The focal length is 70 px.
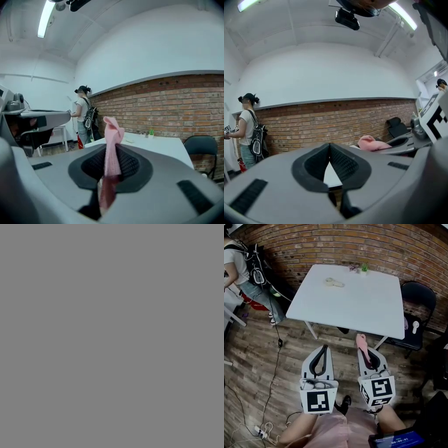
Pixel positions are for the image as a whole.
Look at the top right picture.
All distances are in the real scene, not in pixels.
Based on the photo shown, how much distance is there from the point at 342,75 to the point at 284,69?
1009 mm

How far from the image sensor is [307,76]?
0.858 meters

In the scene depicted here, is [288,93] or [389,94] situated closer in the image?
[288,93]

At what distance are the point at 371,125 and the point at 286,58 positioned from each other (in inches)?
81.06

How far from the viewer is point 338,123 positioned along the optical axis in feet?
3.052

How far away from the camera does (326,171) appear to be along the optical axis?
0.360 meters

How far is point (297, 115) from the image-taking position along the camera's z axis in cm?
84.5

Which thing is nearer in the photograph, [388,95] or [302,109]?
[302,109]

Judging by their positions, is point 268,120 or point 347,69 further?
point 347,69

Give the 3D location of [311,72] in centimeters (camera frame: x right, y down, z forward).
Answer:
(-36.9, -62.5, 88.9)

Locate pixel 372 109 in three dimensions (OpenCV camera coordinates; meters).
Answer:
(0.642, -0.049, 1.107)

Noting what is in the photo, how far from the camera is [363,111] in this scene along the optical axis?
1059 mm

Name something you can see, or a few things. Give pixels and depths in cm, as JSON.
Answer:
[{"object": "cloth", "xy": [372, 143], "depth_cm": 14.7}]

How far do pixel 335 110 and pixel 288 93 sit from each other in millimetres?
727

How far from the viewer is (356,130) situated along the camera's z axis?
96.0cm

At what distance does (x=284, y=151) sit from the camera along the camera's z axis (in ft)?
2.237

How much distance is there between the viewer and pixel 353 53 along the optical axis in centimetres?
122.0

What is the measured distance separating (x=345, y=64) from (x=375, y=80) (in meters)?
0.638
